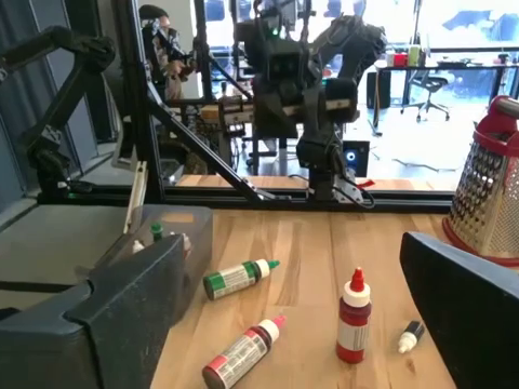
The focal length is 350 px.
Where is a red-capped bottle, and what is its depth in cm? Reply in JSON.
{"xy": [355, 302], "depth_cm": 36.6}
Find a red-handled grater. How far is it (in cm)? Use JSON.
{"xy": [492, 223], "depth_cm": 54.1}
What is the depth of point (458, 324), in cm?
8.1
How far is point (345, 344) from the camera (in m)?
0.39
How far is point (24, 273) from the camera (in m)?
1.91
